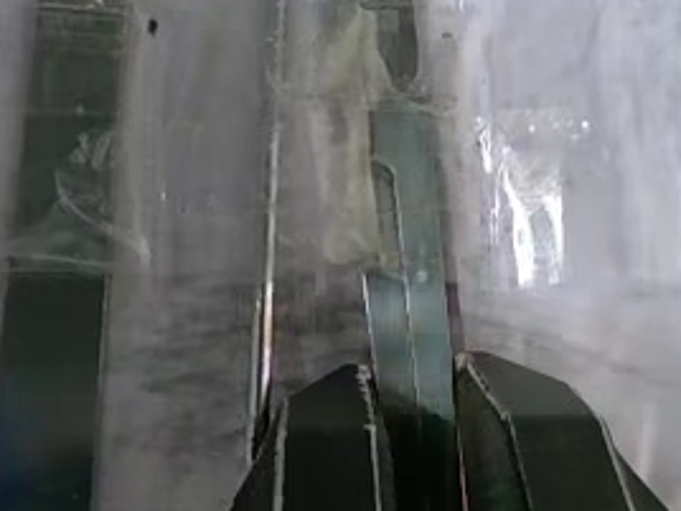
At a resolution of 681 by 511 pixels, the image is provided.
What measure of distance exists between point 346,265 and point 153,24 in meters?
0.038

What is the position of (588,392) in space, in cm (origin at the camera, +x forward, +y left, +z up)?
(11.4, -2.8, -1.6)

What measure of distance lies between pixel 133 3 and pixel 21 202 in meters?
0.027

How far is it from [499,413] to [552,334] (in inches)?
1.33

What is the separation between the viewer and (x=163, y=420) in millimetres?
109

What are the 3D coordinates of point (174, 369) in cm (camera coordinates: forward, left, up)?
(11.1, 1.8, -1.3)

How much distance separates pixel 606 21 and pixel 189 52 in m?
0.050

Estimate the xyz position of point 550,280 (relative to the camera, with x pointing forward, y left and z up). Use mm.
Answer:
(116, -24, -3)

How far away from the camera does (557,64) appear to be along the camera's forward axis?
0.403 ft

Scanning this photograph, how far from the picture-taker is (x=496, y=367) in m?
0.095

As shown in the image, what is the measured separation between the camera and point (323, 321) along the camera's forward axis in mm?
108

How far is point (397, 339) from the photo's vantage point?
0.344 ft

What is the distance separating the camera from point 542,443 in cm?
7.6

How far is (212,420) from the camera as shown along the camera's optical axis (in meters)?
0.109

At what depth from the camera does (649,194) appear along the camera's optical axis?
0.396 feet

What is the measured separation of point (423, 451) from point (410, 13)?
0.171 feet

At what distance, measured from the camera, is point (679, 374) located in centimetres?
11.6

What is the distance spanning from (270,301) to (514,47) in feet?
0.142
